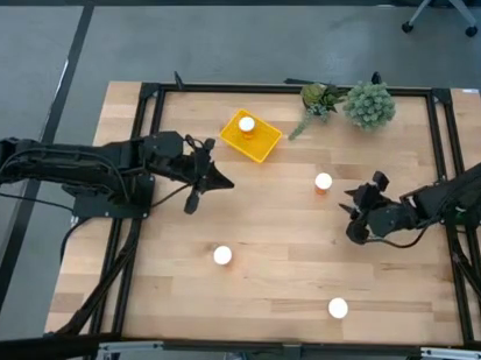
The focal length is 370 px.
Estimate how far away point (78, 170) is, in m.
0.86
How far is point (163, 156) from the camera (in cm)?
76.3
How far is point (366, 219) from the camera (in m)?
0.93
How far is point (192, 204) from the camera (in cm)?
81.6
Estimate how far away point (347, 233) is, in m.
0.91
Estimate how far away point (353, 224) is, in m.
0.91
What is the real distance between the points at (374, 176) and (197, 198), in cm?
44.2
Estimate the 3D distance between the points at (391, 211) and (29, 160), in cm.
74.4
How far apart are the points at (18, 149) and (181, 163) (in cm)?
31.2
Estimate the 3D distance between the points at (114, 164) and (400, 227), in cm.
62.6
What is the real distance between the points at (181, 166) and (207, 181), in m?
0.07
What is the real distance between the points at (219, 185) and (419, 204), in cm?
45.9
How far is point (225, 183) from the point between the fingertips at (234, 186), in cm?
2.8
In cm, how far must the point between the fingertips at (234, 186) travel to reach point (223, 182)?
3.0
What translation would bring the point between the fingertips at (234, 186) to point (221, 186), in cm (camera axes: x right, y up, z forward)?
-2.8, 0.2, -2.1
